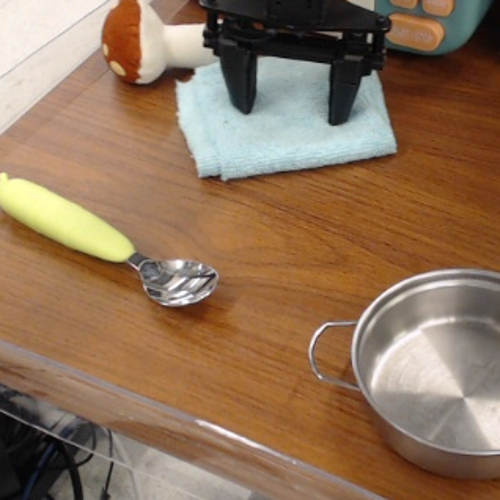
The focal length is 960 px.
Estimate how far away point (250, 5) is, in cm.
51.9
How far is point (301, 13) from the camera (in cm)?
50.8
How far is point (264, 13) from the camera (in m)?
0.52
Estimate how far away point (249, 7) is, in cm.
51.8
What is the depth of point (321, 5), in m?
0.51
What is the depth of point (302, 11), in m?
0.51
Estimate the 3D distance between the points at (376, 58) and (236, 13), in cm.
8.0
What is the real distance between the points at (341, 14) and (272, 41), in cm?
4.2
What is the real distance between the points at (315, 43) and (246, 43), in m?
0.04
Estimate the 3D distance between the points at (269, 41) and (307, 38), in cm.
2.1
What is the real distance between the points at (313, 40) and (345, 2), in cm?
2.7
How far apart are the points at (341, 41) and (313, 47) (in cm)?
1.7
